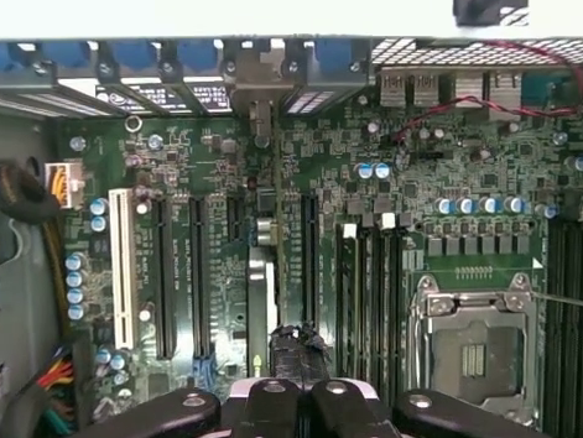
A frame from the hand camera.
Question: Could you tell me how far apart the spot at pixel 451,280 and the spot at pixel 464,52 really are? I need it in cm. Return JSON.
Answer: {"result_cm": 13.3}

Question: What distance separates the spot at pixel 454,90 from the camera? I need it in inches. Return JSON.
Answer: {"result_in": 9.7}

